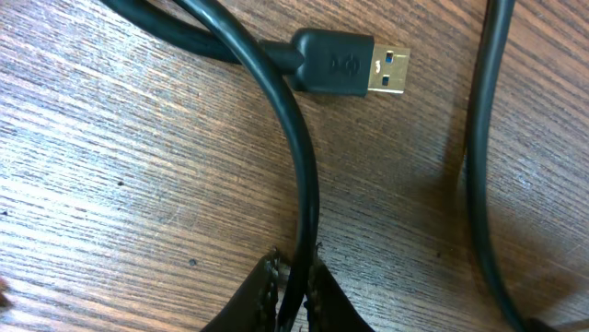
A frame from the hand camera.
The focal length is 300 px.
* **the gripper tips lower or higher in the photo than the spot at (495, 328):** higher
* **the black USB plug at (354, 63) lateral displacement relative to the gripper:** right 1.6 cm
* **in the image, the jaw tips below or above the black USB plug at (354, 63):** below
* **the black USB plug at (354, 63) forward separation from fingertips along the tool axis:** 1.1 cm
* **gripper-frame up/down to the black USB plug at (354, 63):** up 6.2 cm
